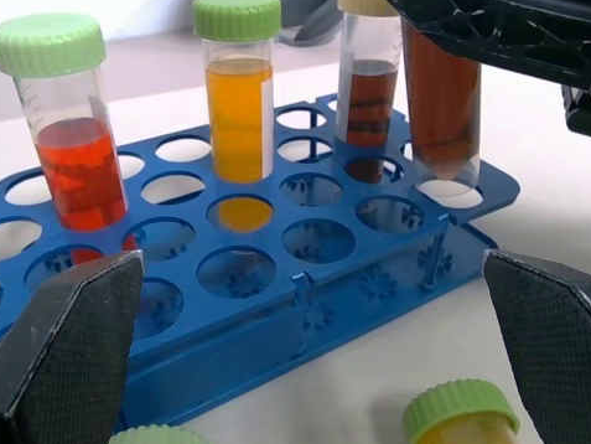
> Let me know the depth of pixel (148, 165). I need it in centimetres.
Around 23.2 centimetres.
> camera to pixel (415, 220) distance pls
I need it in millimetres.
Around 209 millimetres.
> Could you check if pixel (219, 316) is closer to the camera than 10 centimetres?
No.
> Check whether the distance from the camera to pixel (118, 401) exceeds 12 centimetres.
No.
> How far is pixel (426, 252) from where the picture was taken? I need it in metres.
Around 0.224 metres.
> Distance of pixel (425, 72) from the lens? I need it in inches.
Around 7.0 inches.
